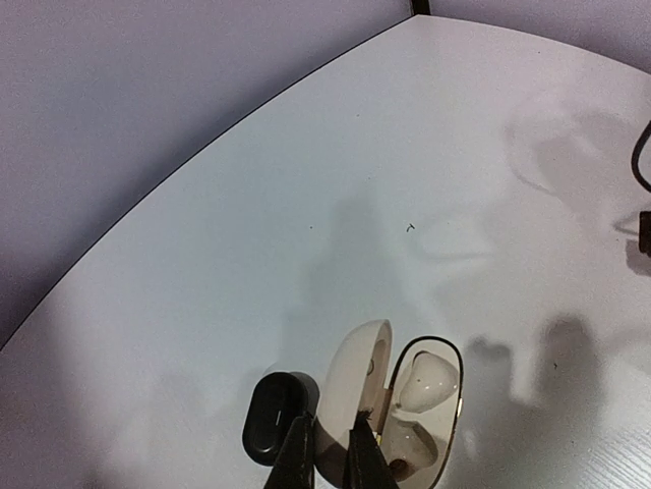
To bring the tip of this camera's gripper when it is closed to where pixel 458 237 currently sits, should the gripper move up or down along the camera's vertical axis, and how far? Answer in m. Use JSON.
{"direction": "up", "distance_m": 0.061}

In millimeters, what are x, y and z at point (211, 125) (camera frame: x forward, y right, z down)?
(516, -168, -190)

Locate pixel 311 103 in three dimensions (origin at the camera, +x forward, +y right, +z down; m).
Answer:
(0.481, -0.008, -0.207)

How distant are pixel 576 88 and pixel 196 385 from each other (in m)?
0.574

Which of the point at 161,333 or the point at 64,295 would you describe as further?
the point at 64,295

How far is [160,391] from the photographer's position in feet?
0.883

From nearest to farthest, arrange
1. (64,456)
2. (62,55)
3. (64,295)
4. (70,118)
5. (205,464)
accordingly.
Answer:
(205,464) → (64,456) → (62,55) → (70,118) → (64,295)

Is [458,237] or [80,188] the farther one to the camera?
[80,188]

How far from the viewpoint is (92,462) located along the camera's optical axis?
238mm

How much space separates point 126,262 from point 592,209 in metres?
0.510

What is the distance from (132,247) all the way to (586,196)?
51.2 cm

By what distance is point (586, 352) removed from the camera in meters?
0.188

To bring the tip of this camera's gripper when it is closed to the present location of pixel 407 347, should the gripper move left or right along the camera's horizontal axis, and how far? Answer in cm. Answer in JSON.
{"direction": "right", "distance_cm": 2.8}

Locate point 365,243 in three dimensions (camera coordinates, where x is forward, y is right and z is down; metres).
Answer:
(0.304, 0.043, -0.002)

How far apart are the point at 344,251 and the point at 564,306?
0.190 metres

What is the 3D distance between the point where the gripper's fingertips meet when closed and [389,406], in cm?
2.2

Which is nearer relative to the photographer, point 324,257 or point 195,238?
point 324,257

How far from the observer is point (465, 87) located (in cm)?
41.0

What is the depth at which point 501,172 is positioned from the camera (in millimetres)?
307

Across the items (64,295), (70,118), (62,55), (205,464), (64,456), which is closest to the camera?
(205,464)

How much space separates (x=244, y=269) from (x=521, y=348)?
0.247m

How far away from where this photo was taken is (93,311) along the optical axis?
1.171 feet

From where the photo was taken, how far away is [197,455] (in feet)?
0.742

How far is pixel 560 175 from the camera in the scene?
282 mm

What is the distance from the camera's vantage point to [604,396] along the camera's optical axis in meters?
0.165

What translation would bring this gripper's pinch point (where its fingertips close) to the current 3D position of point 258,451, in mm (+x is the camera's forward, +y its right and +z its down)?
(106, -40, 79)

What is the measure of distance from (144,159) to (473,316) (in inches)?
18.71
